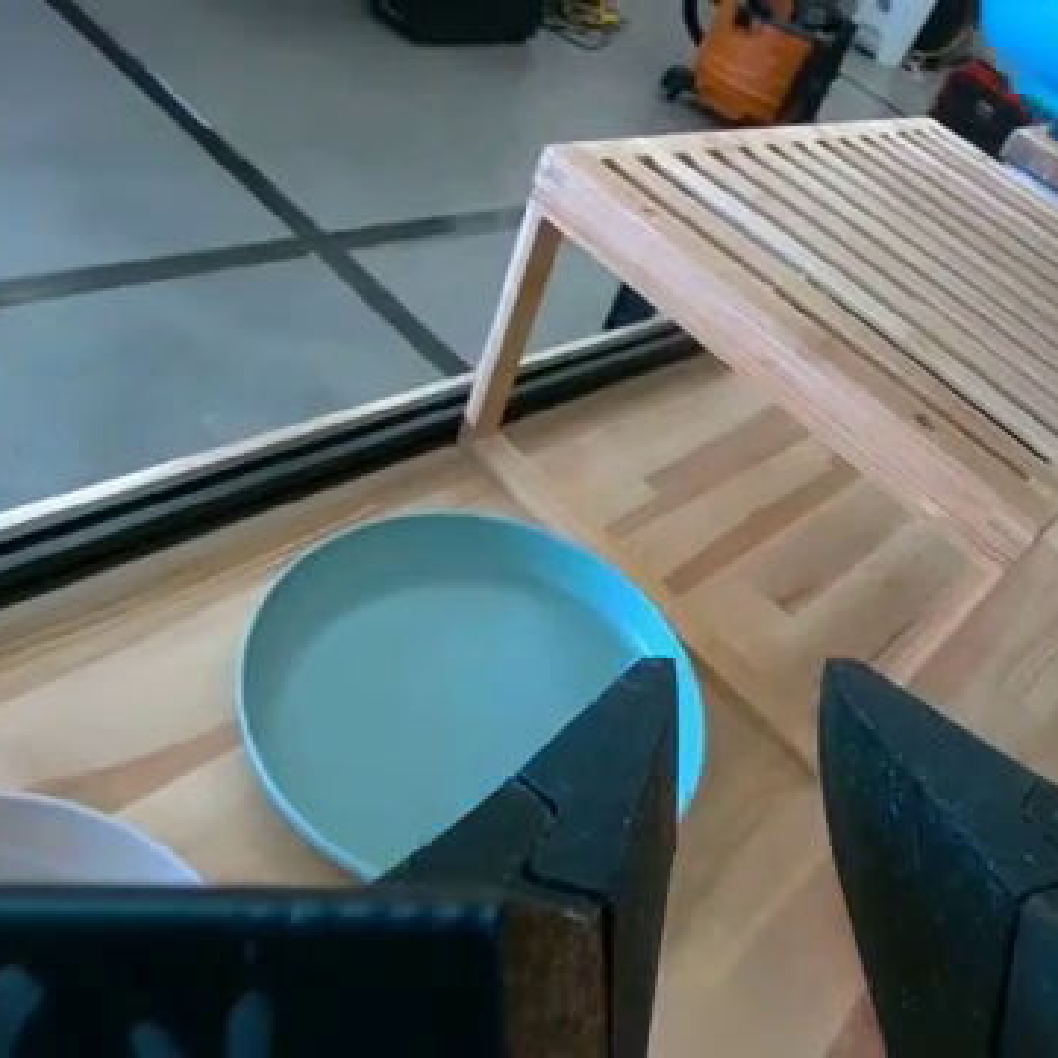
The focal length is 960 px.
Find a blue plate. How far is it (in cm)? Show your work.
Position in the image: (448, 627)
Endpoints: (243, 725), (675, 637)
Apparent size = sqrt((675 - 243)^2 + (725 - 637)^2) = 441 px
Physical size ≈ 18.4 cm
Depth = focal length * physical size / apparent size = 960 * 18.4 / 441 = 40.1 cm
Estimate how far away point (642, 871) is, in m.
0.071
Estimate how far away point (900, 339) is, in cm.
39.2
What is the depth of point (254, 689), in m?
0.352
